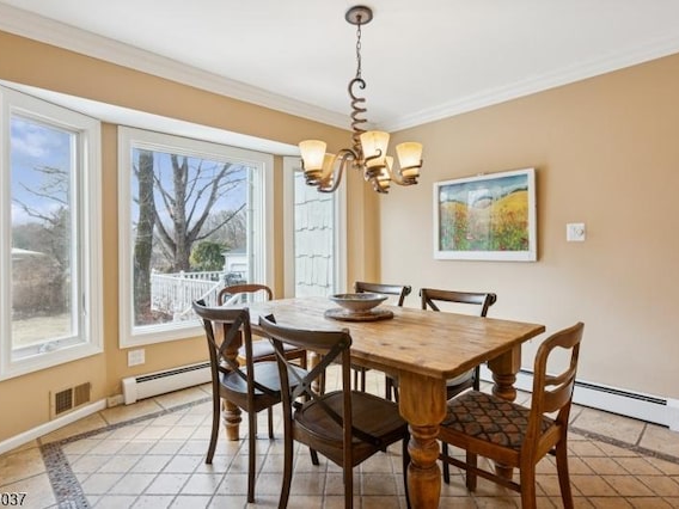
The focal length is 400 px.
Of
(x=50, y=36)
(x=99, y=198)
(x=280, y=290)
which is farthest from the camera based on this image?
(x=280, y=290)

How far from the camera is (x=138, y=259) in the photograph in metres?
3.21

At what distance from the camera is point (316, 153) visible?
83.4 inches

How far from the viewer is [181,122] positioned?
3.01m

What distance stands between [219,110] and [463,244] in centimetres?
239

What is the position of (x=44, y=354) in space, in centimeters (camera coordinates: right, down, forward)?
(-191, 65, 260)

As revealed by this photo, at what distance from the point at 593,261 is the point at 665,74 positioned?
1.30 m

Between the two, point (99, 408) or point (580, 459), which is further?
point (99, 408)

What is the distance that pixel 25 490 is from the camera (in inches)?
78.5

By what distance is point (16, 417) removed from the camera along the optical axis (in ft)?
7.98

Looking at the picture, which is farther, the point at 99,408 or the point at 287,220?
the point at 287,220

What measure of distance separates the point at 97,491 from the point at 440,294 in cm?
220

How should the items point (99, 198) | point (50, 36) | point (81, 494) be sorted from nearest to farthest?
point (81, 494) < point (50, 36) < point (99, 198)

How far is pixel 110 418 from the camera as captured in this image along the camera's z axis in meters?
2.79

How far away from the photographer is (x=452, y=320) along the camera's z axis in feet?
7.32

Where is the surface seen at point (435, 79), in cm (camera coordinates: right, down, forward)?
(77, -141, 317)

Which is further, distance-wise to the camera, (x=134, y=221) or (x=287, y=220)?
(x=287, y=220)

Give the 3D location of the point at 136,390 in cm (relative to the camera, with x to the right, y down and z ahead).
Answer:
(-155, 104, 307)

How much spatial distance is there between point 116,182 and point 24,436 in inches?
69.2

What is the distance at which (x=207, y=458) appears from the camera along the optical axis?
2.22 meters

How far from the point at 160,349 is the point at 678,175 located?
3.93 m

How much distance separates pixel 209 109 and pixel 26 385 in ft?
7.41

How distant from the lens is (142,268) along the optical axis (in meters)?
3.24
